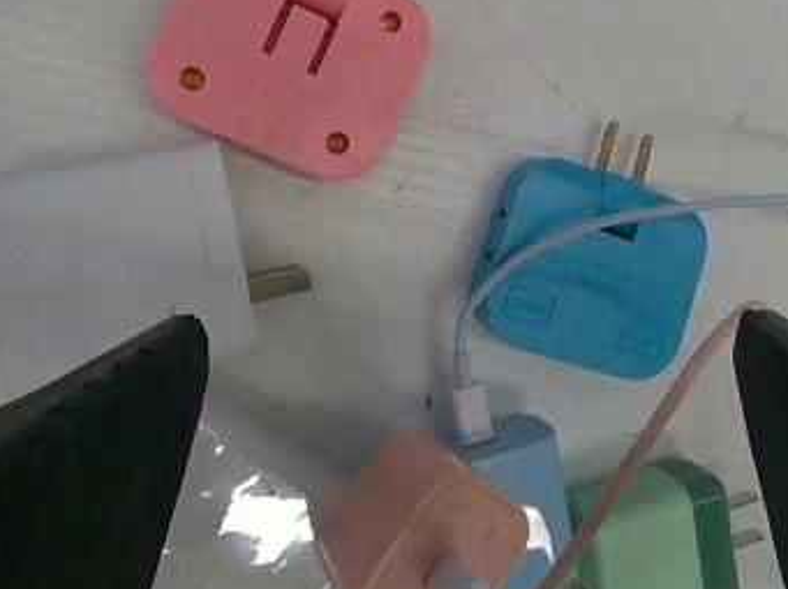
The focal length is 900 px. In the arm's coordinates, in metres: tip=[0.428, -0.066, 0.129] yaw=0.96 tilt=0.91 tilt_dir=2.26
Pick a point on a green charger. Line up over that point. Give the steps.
Green charger: at (659, 569)
Spot straight below the gripper: (359, 273)
Error right in the image ≈ 0.082 m
Error up in the image ≈ -0.086 m
Image right, in the arm's axes = (cos(yaw), sin(yaw)) = (cos(0.96), sin(0.96)) = (0.574, 0.819)
Image up, in the arm's axes = (-sin(yaw), cos(yaw)) = (-0.819, 0.574)
Move = error right × image right + error up × image up = 0.082 × (0.574, 0.819) + (-0.086) × (-0.819, 0.574) = (0.118, 0.018) m
Target = tip + move = (0.428, -0.066) + (0.118, 0.018) = (0.546, -0.048) m
Distance to move = √(0.118² + 0.018²) = 0.119 m
Lined up before moving (within 0.02 m)? 0.119 ≥ 0.02, so no
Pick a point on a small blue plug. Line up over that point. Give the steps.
Small blue plug: at (516, 460)
Spot straight below the gripper: (359, 273)
Error right in the image ≈ 0.039 m
Error up in the image ≈ -0.050 m
Image right, in the arm's axes = (cos(yaw), sin(yaw)) = (cos(0.96), sin(0.96)) = (0.574, 0.819)
Image up, in the arm's axes = (-sin(yaw), cos(yaw)) = (-0.819, 0.574)
Move = error right × image right + error up × image up = 0.039 × (0.574, 0.819) + (-0.050) × (-0.819, 0.574) = (0.063, 0.003) m
Target = tip + move = (0.428, -0.066) + (0.063, 0.003) = (0.491, -0.063) m
Distance to move = √(0.063² + 0.003²) = 0.063 m
Lined up before moving (within 0.02 m)? 0.063 ≥ 0.02, so no
